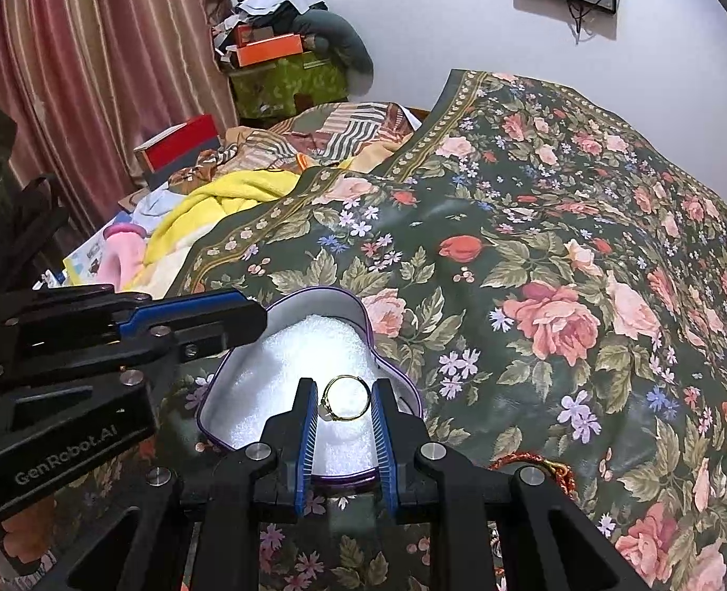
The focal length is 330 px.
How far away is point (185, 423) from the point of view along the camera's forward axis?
0.506 ft

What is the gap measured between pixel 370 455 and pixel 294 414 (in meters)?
0.048

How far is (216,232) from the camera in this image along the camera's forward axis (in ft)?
0.927

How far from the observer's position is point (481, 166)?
0.426m

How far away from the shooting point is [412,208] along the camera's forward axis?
0.268 m

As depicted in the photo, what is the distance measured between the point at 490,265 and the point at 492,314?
3.7 centimetres

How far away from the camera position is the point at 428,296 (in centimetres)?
20.1

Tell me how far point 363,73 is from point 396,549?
1.815m

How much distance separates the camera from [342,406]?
14.3 cm

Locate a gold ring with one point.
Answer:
(347,398)

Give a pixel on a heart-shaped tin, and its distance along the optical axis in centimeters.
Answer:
(297, 299), 17.4 centimeters

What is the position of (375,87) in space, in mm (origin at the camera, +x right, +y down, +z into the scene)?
(83, -1084, 1447)

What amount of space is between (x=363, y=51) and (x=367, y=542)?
1.716 metres

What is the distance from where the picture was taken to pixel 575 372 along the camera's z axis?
5.66 inches

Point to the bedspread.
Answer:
(561, 257)

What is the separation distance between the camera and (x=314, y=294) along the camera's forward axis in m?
0.174

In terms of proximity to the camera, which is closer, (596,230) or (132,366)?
(132,366)

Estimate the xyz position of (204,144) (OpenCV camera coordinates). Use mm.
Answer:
(-537, -532, 942)

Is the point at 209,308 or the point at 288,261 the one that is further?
the point at 288,261

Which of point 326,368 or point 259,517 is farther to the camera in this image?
point 326,368
